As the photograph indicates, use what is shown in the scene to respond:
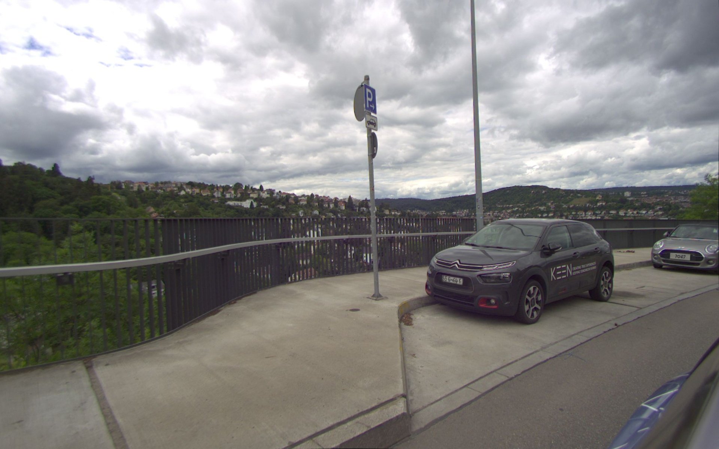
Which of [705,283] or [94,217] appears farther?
[705,283]

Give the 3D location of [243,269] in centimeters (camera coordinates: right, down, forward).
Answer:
(-188, 81, 629)

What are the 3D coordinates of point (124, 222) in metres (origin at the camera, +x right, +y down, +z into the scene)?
(-2.29, 0.03, 3.71)

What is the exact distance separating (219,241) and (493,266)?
403 cm

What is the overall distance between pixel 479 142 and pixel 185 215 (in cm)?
998

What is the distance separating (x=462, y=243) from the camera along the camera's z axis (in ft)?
22.2

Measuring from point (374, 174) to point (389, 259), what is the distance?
383 centimetres

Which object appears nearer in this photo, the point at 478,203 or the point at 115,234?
the point at 115,234

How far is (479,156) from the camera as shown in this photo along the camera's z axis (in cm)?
1205

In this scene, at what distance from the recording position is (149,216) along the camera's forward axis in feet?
13.1

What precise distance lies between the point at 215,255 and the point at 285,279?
7.24ft

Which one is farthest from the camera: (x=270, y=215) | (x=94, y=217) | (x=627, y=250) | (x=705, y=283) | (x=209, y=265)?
(x=627, y=250)

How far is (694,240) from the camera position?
1087cm

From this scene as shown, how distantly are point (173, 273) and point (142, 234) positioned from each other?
2.19 feet

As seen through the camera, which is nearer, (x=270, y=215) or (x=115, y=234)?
(x=115, y=234)

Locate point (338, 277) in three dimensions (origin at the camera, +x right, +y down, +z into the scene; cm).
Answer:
(-35, 119, 810)

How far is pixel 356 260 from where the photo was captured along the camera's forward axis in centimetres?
890

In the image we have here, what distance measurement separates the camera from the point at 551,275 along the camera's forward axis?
5.67m

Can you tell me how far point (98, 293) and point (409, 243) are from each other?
25.4 ft

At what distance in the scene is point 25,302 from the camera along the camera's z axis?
8317 mm

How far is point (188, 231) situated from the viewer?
185 inches

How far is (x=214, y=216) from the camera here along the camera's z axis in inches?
213

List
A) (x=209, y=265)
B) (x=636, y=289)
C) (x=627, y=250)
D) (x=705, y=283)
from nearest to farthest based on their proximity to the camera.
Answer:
1. (x=209, y=265)
2. (x=636, y=289)
3. (x=705, y=283)
4. (x=627, y=250)
